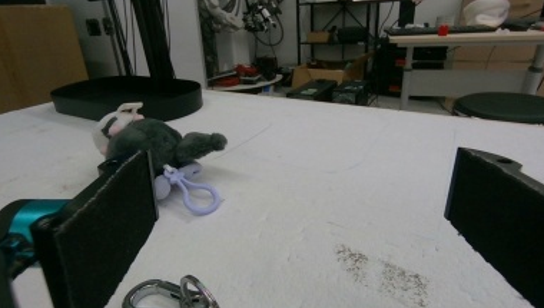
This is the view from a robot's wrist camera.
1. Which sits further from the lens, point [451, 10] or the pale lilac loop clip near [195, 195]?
Point [451, 10].
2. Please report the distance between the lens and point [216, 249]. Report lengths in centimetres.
About 19.3 cm.
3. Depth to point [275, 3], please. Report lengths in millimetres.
About 3203 mm.
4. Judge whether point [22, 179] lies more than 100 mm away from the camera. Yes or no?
Yes.
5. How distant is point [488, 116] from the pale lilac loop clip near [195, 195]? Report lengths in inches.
About 39.0 in.
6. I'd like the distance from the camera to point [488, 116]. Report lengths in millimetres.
About 929 mm.
